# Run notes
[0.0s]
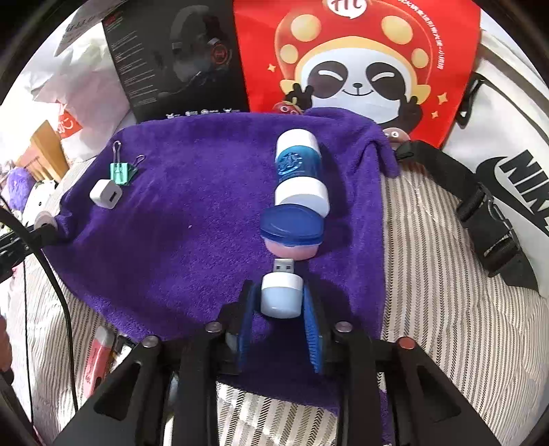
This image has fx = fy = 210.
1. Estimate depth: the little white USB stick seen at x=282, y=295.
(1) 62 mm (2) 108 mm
(2)
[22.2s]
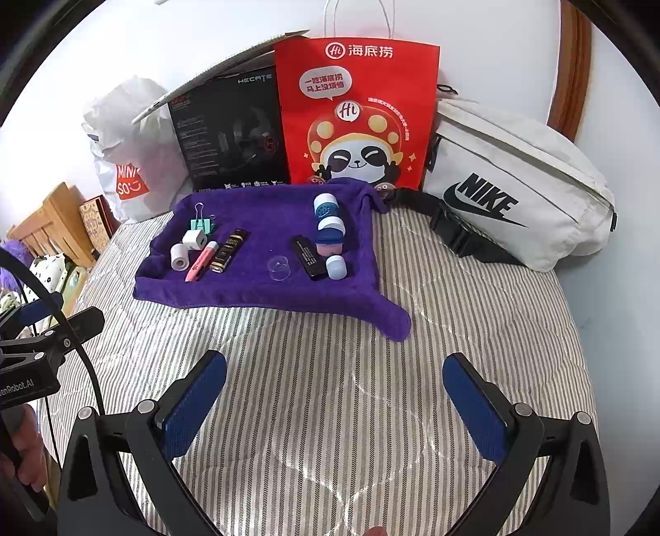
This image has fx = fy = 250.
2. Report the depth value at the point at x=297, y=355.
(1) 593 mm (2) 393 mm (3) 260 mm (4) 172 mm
(3)
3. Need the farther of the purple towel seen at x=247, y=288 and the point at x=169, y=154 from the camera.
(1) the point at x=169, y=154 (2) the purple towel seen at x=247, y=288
(1)
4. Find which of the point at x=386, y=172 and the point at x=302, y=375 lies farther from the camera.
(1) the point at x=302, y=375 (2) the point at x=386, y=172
(2)
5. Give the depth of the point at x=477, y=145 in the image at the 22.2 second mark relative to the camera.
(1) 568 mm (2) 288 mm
(2)
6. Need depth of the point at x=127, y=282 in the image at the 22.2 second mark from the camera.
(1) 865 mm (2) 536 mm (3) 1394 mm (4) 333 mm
(4)
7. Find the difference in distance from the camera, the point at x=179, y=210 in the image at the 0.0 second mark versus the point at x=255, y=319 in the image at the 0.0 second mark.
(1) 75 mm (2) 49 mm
(2)
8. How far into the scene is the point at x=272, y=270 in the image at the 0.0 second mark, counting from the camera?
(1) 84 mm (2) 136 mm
(2)
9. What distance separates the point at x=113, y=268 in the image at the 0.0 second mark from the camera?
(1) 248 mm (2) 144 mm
(2)
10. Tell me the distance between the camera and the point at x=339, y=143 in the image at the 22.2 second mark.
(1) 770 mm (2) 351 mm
(2)
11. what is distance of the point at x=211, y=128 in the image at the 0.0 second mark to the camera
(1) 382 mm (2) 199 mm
(2)
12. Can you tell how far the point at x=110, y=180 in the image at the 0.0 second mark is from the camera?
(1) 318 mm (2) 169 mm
(2)
